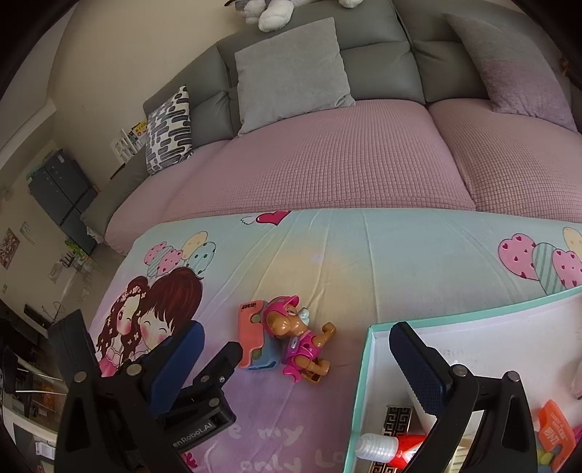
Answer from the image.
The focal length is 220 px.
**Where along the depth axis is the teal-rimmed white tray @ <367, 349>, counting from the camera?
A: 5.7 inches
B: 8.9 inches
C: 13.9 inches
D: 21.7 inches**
A

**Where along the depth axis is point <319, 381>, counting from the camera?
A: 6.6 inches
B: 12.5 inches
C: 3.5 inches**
A

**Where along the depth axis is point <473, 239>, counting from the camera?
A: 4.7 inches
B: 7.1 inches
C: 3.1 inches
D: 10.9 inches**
B

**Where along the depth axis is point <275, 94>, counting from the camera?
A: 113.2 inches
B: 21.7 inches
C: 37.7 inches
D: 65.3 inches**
B

